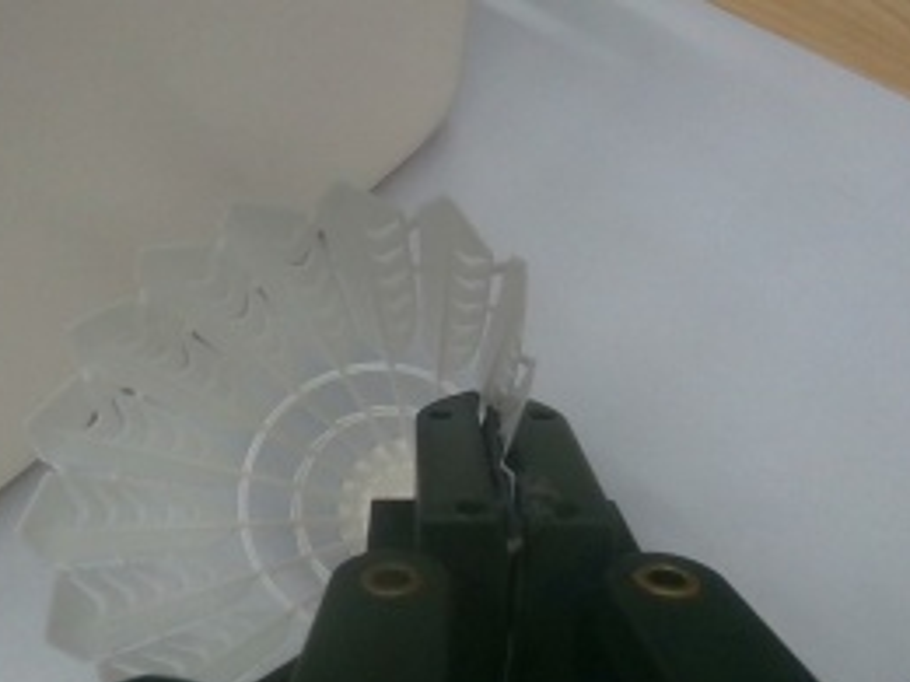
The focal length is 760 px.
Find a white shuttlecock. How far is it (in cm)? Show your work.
Location: (222, 435)
Endpoints: (49, 632), (452, 209)
Size in the image = √((452 - 49)² + (632 - 209)²) = 584 px
Real size ≈ 10.9 cm
Distance from the camera = focal length × real size / size in the image = 760 × 10.9 / 584 = 14.2 cm
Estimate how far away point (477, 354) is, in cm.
15.5
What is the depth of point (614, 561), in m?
0.076
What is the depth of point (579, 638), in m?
0.077
